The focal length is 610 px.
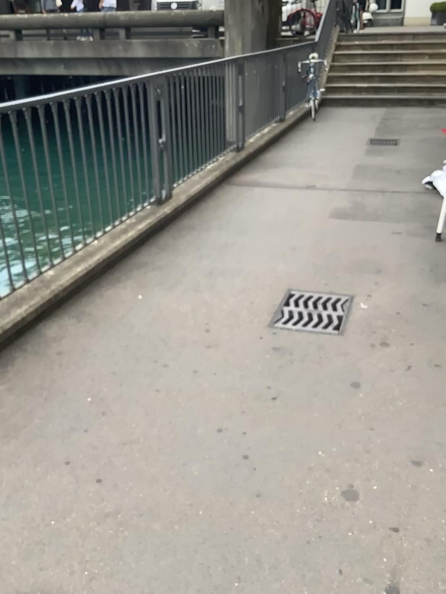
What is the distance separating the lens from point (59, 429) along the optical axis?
8.26ft

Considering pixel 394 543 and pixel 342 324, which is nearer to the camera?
pixel 394 543

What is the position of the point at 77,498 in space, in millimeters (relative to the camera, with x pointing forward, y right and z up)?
(2139, -512, -707)

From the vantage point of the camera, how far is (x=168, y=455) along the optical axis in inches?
93.1

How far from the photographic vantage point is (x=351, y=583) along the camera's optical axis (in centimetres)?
179

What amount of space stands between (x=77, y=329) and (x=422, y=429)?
6.18 feet

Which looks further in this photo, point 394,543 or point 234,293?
point 234,293

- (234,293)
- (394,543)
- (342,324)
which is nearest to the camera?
(394,543)

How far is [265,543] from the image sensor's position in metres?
1.94

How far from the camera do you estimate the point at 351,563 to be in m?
1.86

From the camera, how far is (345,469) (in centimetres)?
226

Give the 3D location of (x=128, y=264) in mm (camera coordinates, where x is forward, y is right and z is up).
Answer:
(4335, -669, 231)

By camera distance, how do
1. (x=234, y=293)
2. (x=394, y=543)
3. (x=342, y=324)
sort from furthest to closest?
(x=234, y=293), (x=342, y=324), (x=394, y=543)

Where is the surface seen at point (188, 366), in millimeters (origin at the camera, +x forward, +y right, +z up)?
(2991, -169, -342)

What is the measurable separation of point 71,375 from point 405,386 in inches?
61.3

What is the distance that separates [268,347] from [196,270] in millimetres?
1186

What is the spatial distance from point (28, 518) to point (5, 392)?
2.84 ft

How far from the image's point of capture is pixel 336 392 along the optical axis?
2.76 m

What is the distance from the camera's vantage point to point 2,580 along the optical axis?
181 centimetres

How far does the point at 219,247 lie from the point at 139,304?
3.62ft

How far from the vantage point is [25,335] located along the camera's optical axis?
332cm

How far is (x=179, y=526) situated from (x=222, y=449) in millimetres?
434
